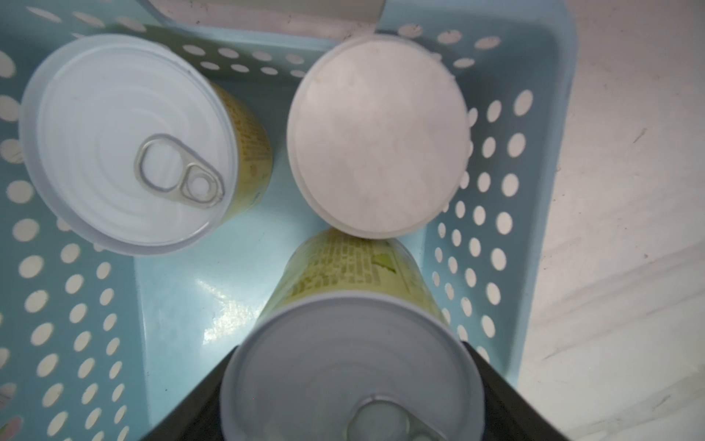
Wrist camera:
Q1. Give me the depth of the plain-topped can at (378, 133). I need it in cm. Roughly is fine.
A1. roughly 9 cm

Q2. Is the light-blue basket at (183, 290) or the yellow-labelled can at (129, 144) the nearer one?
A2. the yellow-labelled can

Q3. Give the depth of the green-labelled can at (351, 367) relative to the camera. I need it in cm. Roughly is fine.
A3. roughly 7 cm

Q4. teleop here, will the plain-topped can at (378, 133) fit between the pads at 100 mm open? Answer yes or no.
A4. yes

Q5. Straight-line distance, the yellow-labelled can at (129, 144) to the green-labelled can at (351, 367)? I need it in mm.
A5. roughly 107 mm

